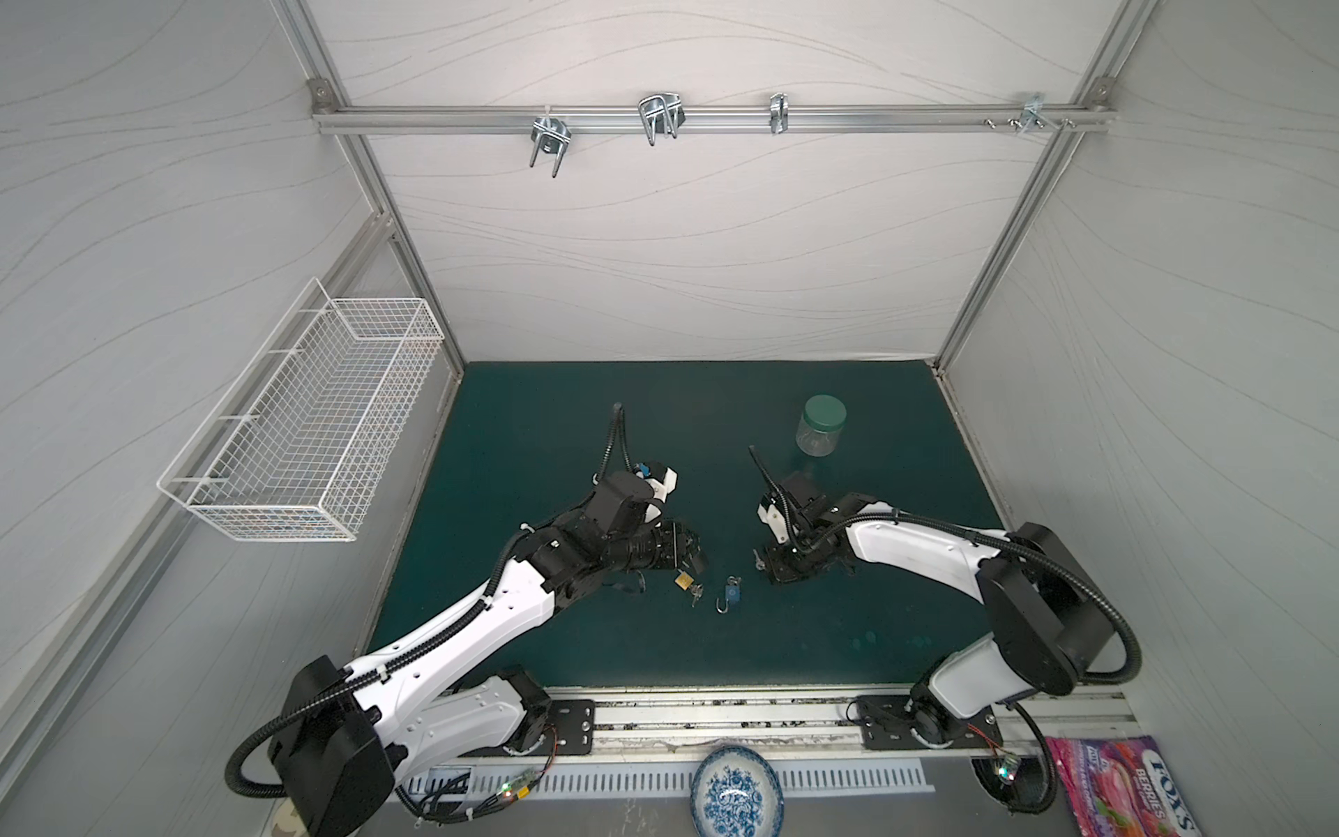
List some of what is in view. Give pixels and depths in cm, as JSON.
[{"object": "brass padlock with keys", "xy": [683, 579], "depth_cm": 89.0}, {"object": "blue white patterned plate", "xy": [736, 791], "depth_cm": 69.6}, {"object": "white wire basket", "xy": [304, 440], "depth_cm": 69.9}, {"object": "white slotted cable duct", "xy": [515, 779], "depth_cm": 69.8}, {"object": "clear jar green lid", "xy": [824, 415], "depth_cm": 101.1}, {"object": "pink Fox's candy bag", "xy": [1118, 785], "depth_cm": 69.3}]
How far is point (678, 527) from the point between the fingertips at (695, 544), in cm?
10.6
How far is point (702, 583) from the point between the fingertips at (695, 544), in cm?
15.8
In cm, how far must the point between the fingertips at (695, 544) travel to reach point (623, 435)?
20.6
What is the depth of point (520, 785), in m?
0.696
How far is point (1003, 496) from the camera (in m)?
1.071
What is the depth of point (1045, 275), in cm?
93.6
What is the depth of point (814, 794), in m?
0.712
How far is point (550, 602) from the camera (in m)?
0.523
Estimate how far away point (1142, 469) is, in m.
0.744
